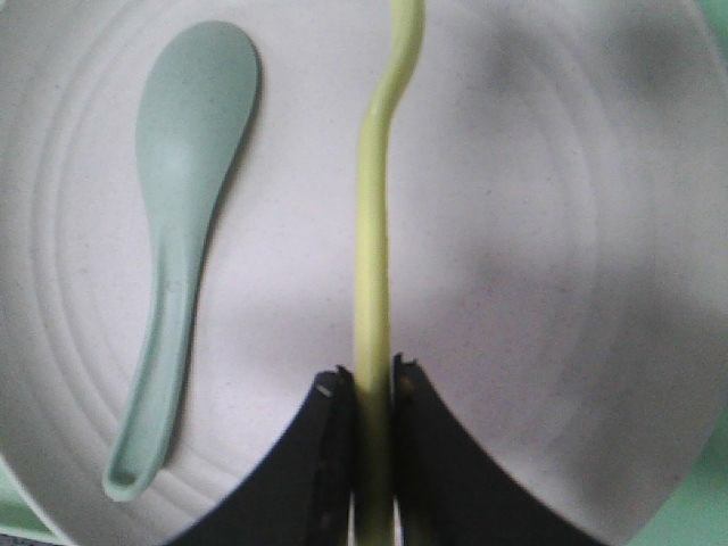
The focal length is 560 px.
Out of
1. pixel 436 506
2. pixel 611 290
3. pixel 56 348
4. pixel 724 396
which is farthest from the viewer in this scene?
pixel 56 348

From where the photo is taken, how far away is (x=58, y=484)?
6.75 inches

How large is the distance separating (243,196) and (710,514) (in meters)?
0.168

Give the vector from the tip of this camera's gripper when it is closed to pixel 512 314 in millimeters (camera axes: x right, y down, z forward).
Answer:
(42, -16, 50)

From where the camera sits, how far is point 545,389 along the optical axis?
0.167 m

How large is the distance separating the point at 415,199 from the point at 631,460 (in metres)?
0.092

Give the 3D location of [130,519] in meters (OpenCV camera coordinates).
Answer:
(-0.071, 0.080, 0.175)

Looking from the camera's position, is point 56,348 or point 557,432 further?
point 56,348

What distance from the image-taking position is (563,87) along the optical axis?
0.525ft

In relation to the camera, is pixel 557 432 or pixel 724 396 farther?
pixel 557 432

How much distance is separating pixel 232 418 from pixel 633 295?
0.415 ft

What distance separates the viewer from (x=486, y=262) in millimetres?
168

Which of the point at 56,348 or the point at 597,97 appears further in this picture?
the point at 56,348

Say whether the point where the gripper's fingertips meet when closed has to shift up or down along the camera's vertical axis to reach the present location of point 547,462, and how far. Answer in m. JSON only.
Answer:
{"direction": "down", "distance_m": 0.026}

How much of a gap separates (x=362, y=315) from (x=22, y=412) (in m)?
0.130

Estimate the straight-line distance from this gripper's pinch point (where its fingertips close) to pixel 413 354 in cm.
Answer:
5.6

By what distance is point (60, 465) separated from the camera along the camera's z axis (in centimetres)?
17.4

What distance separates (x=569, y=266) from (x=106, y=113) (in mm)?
153

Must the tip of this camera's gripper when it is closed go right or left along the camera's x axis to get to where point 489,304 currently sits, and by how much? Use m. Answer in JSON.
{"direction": "right", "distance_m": 0.036}

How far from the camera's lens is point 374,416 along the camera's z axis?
0.102 m

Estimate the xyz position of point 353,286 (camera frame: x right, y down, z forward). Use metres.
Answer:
(-0.002, 0.008, 0.173)

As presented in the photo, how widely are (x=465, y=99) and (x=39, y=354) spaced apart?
0.156 metres

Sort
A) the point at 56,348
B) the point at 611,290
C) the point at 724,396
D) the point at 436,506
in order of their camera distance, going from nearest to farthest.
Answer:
the point at 436,506 < the point at 724,396 < the point at 611,290 < the point at 56,348

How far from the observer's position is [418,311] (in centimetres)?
17.1

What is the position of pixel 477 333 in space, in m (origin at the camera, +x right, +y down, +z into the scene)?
(0.035, 0.022, 0.169)

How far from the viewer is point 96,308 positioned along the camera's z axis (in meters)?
0.189

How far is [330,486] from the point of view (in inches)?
3.09
